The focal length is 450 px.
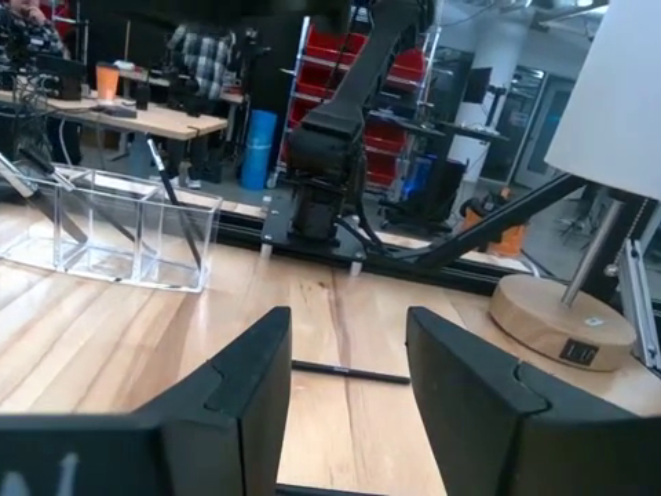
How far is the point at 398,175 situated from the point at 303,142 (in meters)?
3.447

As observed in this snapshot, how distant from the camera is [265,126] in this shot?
11.647 ft

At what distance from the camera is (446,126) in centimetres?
370.6

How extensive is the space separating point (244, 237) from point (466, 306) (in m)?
0.266

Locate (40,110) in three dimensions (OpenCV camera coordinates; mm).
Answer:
(-1060, -501, 1573)

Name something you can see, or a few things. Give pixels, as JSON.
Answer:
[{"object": "clear container", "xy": [101, 236]}]

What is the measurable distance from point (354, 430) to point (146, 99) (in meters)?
2.015

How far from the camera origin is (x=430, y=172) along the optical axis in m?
3.750

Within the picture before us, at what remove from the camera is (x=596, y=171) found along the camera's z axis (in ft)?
1.295

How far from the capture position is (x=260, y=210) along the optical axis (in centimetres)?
67.1

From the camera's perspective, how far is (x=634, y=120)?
0.370 m

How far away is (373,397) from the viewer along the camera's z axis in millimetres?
317

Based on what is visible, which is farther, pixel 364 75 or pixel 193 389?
pixel 364 75

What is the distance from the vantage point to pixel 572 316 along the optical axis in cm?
46.0

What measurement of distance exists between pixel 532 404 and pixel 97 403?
0.259 m

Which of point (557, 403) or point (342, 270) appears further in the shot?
point (342, 270)

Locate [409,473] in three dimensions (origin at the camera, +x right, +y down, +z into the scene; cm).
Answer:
(4.6, 13.0, 25.8)

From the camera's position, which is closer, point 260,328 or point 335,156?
point 260,328
